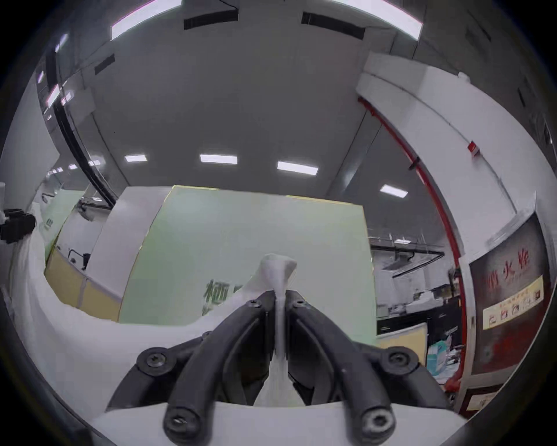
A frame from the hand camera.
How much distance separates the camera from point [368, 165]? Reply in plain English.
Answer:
The depth of point [368, 165] is 326.9 cm.
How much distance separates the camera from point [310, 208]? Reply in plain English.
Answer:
The depth of point [310, 208] is 84.1 cm.
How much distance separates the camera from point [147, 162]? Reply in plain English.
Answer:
The depth of point [147, 162] is 398.4 cm.
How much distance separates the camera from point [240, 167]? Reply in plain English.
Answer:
The depth of point [240, 167] is 447.0 cm.
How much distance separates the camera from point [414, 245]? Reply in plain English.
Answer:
The depth of point [414, 245] is 471.7 cm.
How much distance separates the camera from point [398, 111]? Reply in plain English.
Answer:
The depth of point [398, 111] is 139.6 cm.
